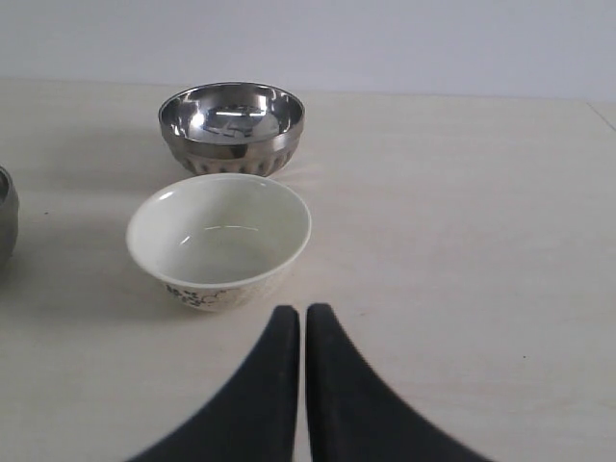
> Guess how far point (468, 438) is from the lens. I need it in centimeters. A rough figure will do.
roughly 27 cm
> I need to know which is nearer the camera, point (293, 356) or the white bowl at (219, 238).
point (293, 356)
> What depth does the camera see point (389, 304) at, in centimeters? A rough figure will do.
roughly 35 cm
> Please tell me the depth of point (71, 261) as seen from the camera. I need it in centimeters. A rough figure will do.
roughly 38 cm
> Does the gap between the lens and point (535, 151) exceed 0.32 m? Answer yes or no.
yes
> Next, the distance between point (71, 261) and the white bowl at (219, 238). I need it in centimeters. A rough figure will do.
roughly 12 cm
